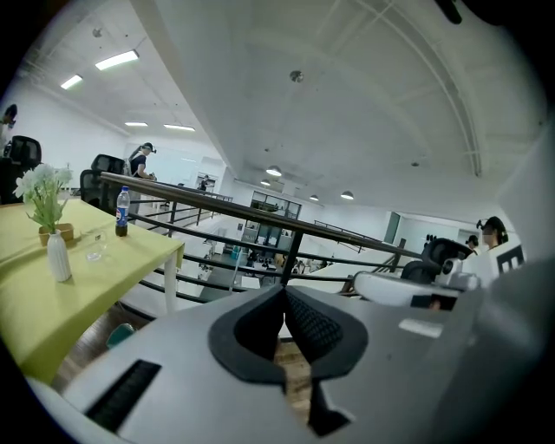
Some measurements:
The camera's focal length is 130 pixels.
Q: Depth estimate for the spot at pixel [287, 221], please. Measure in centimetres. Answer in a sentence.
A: The camera is 84 centimetres from the spot at pixel [287, 221].
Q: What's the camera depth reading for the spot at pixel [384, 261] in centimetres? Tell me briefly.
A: About 342 centimetres from the camera.
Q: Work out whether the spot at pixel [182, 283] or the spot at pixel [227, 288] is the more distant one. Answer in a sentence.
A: The spot at pixel [182, 283] is further away.
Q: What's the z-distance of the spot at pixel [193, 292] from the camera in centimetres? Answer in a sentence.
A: It's roughly 333 centimetres from the lens.
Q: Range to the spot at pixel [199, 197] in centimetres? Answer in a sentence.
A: The camera is 70 centimetres from the spot at pixel [199, 197].
